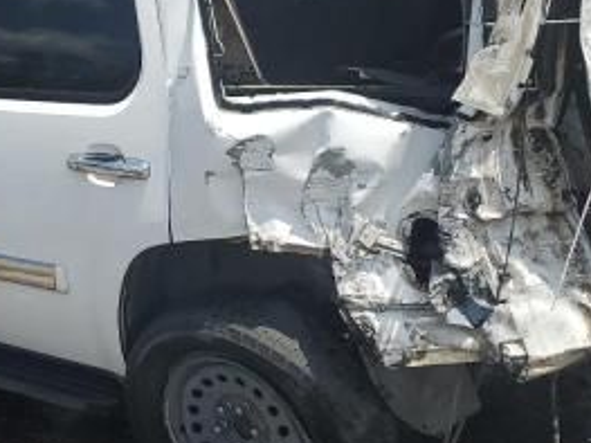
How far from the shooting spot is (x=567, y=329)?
9.53 feet

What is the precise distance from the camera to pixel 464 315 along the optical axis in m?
2.94

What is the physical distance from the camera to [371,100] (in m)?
3.11

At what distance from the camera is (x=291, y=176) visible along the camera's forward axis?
3.12 metres

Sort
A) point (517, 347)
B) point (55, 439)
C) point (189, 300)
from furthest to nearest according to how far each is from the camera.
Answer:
point (55, 439) → point (189, 300) → point (517, 347)

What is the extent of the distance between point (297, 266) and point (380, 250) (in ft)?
1.35

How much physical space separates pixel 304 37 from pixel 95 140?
0.74 metres

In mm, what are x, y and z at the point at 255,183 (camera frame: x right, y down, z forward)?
(-112, -105, 3160)

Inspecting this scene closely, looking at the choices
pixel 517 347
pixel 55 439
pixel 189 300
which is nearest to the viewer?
pixel 517 347

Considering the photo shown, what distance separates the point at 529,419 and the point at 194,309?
57.3 inches

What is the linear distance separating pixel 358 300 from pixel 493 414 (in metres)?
1.42

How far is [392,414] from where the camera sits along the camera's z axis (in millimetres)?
3406

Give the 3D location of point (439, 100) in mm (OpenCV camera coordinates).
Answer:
(379, -324, 3098)

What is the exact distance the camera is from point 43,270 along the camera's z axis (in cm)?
366

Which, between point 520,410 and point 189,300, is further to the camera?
point 520,410

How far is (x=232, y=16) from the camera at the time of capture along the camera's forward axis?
3354 millimetres

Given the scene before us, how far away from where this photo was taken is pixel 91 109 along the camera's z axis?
3452 mm

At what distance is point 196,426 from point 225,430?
10 centimetres

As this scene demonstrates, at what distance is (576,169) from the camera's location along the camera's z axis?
118 inches

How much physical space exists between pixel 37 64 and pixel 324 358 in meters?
1.31

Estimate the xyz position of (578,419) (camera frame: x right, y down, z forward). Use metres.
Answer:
(1.02, 0.71, 4.31)

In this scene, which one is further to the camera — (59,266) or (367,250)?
(59,266)

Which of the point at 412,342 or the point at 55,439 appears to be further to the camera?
the point at 55,439
